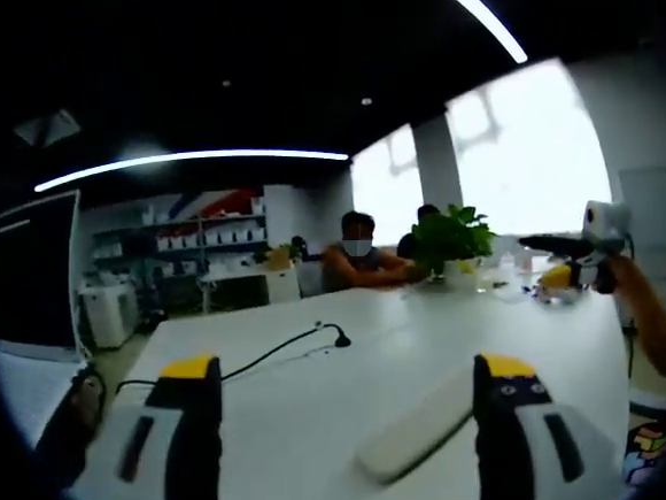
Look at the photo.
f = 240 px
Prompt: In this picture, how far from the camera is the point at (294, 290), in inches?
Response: Approximately 111.5 in.

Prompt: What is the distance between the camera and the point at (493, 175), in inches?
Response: Maybe 80.3 in.

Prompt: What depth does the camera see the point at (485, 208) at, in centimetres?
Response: The camera is 218.8 cm from the point at (485, 208).

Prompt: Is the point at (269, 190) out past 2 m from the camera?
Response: yes

